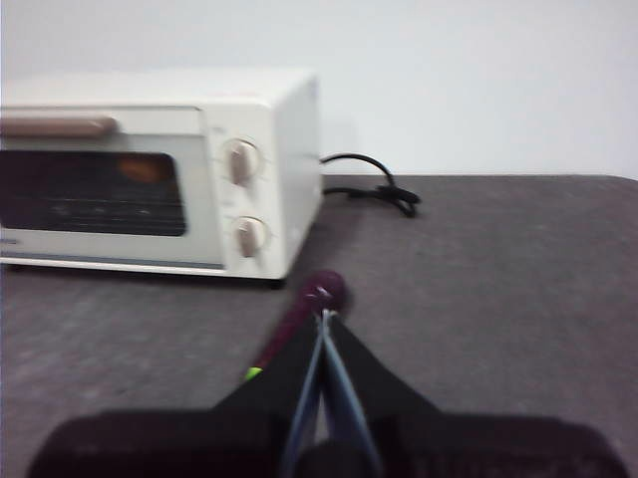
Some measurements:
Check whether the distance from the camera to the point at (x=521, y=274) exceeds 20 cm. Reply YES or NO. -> YES
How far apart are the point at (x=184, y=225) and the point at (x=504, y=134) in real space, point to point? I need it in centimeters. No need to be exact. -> 56 cm
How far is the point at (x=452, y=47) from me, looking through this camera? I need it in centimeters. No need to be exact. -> 70 cm
